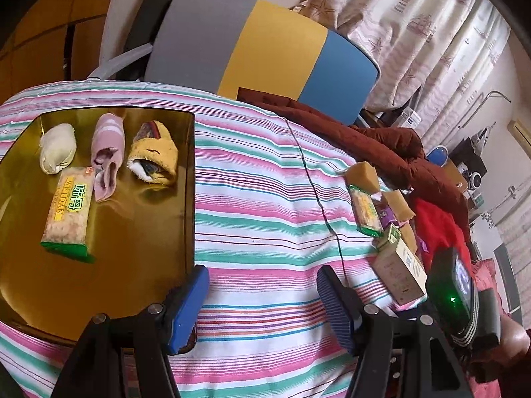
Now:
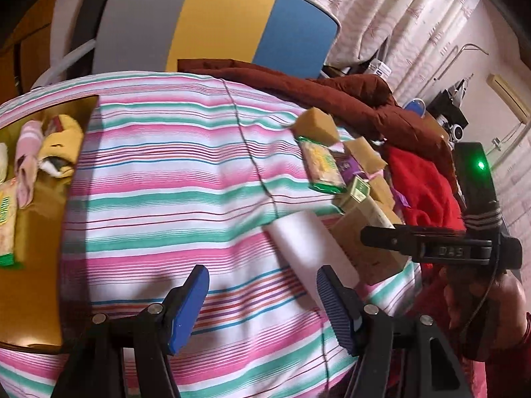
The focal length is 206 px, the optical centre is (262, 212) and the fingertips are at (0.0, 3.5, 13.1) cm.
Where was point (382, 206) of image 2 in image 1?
[409, 249]
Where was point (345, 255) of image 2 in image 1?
[382, 285]
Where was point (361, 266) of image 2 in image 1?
[394, 294]
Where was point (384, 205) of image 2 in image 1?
[410, 248]
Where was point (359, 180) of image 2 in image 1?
[393, 227]
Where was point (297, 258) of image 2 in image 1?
[353, 286]
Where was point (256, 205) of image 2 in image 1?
[324, 240]
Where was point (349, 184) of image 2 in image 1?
[386, 230]
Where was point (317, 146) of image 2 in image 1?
[363, 195]
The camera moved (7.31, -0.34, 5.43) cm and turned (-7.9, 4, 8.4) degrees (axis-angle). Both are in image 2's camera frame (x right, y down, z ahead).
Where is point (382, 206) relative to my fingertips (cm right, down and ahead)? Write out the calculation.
Match in image 1: (409, 249)
Lens distortion: too large to triangulate
Depth ≈ 28.2 cm
Right of the camera ≈ 18.8 cm
Down from the camera ≈ -1.0 cm
From the fingertips = (right, down, depth) - fingertips = (18.8, -1.0, 28.2) - (0.0, 3.5, 13.1) = (18.8, -4.5, 15.1) cm
If I closed now, would that point be between the fingertips? no
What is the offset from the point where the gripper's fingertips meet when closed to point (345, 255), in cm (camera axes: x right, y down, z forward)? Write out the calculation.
Match in image 1: (382, 285)
Lens distortion: too large to triangulate
Depth ≈ 20.2 cm
Right of the camera ≈ 8.9 cm
Down from the camera ≈ 4.6 cm
From the fingertips = (right, down, depth) - fingertips = (8.9, 4.6, 20.2) - (0.0, 3.5, 13.1) = (8.9, 1.1, 7.1) cm
If I closed now, would that point be between the fingertips? no
